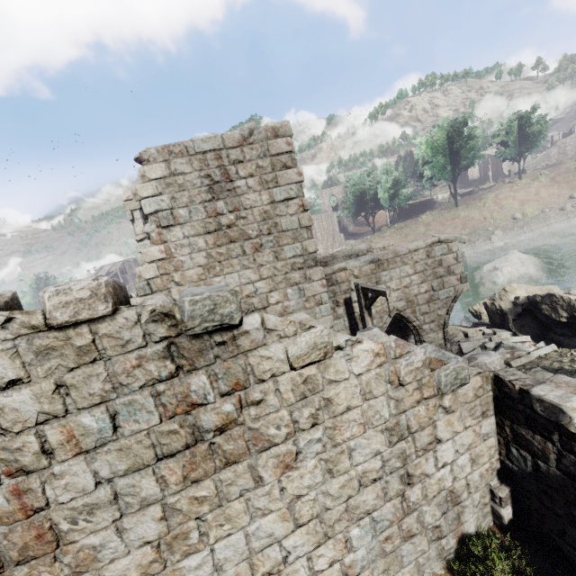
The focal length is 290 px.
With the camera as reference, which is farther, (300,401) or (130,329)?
(300,401)

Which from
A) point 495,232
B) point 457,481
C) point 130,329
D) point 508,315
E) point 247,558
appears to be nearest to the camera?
point 130,329

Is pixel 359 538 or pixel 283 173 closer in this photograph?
pixel 359 538

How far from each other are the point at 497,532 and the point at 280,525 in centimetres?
482

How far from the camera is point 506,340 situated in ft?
37.9

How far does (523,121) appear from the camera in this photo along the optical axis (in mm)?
40625

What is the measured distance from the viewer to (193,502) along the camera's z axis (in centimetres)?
368

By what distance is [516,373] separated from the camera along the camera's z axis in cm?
541

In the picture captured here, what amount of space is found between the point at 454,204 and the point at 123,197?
4675cm

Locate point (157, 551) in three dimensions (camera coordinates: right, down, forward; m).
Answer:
(-1.64, 3.29, 3.60)

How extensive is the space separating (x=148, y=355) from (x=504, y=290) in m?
18.8

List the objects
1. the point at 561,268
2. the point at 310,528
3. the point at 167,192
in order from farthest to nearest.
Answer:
the point at 561,268
the point at 167,192
the point at 310,528

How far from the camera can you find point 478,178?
6719 centimetres

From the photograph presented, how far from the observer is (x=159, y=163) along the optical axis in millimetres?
7621

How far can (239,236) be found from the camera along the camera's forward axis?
8305 mm

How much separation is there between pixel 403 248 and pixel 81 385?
1011cm

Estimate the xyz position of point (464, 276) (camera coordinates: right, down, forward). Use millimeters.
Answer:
(6851, -436, 11156)

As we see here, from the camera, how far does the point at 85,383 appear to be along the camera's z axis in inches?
125

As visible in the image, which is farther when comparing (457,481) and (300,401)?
(457,481)

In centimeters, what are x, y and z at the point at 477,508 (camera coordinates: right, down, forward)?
(372, 433, 565)

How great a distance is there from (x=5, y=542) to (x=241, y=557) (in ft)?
8.97

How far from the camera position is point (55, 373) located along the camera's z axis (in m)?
3.07

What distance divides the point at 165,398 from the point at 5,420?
152 centimetres
